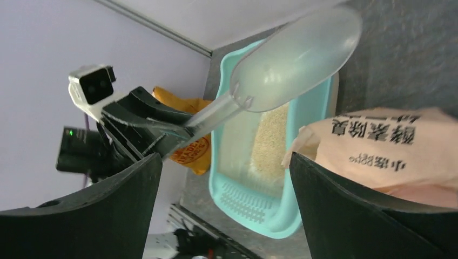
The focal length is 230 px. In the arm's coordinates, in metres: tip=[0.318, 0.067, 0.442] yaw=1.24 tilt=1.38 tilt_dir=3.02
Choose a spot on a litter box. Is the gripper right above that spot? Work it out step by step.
Litter box: at (266, 213)
Spot straight below the gripper: (403, 200)
Gap right in the picture: about -0.238 m
Gap up in the picture: about -0.012 m
Picture right, in the arm's axes = (cos(yaw), sin(yaw)) = (cos(1.24), sin(1.24)) = (0.325, 0.946)
Picture up, in the arm's axes = (-sin(yaw), cos(yaw)) = (-0.946, 0.325)
Move = gap right * picture right + gap up * picture up = -0.238 * (0.325, 0.946) + (-0.012) * (-0.946, 0.325) = (-0.066, -0.229) m
Goal = tip + move = (0.318, 0.067) + (-0.066, -0.229) = (0.252, -0.162) m
Distance to move = sqrt((-0.066)^2 + (-0.229)^2) = 0.238 m
Lined up (within 0.02 m)? 0.238 >= 0.02, so no
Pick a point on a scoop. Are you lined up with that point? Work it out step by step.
Scoop: at (305, 51)
Spot straight below the gripper: (403, 200)
Gap right in the picture: about 0.044 m (as if seen from straight overhead; perspective puts the point's pixel left of the landing spot)
Gap up in the picture: about 0.085 m
Picture right, in the arm's axes = (cos(yaw), sin(yaw)) = (cos(1.24), sin(1.24)) = (0.325, 0.946)
Picture up, in the arm's axes = (-sin(yaw), cos(yaw)) = (-0.946, 0.325)
Move = gap right * picture right + gap up * picture up = 0.044 * (0.325, 0.946) + 0.085 * (-0.946, 0.325) = (-0.066, 0.069) m
Goal = tip + move = (0.318, 0.067) + (-0.066, 0.069) = (0.252, 0.136) m
Distance to move = sqrt((-0.066)^2 + 0.069^2) = 0.095 m
Lined up (within 0.02 m)? 0.095 >= 0.02, so no
